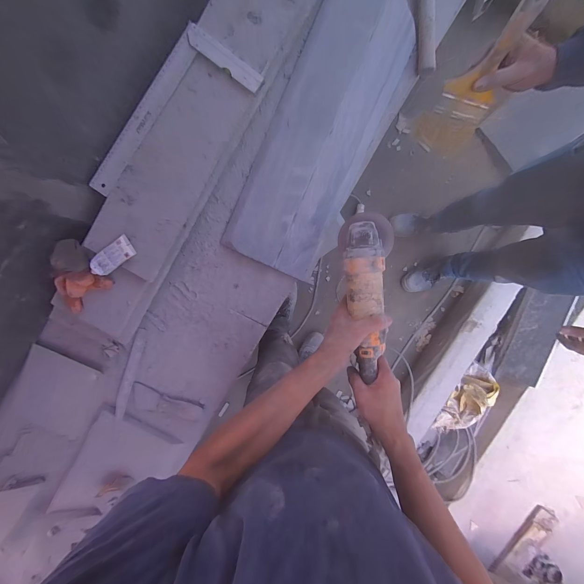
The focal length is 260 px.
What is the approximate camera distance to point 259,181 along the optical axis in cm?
57.2

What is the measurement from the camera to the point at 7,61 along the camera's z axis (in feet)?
1.027

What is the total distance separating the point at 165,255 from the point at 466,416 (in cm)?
154.7

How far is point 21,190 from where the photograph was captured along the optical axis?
41.2 cm

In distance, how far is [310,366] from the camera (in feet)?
1.392

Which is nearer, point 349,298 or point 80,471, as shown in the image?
point 349,298

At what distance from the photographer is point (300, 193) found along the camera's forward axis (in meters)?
0.568

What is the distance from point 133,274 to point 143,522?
432 mm

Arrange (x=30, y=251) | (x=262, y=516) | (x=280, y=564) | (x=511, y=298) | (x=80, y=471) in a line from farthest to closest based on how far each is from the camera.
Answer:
1. (x=511, y=298)
2. (x=80, y=471)
3. (x=30, y=251)
4. (x=262, y=516)
5. (x=280, y=564)

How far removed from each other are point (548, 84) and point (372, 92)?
0.295 meters

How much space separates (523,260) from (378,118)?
594 mm

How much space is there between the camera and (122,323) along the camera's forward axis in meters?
0.560

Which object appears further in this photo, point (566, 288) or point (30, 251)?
point (566, 288)

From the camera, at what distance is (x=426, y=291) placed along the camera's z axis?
4.556 ft

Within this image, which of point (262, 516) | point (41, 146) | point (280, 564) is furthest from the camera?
point (41, 146)

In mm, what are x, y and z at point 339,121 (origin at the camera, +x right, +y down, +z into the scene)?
(102, -363, 559)

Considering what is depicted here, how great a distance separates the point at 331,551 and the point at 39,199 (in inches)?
24.63

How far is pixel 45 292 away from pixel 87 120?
1.214ft

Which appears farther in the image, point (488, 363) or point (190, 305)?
point (488, 363)

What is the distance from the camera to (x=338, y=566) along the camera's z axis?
0.626 ft

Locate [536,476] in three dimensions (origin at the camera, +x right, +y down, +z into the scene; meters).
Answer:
(1.216, 0.920, 1.308)

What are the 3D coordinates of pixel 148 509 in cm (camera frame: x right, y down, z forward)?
(-12.8, 19.5, 23.6)

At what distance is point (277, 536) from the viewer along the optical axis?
0.672 feet
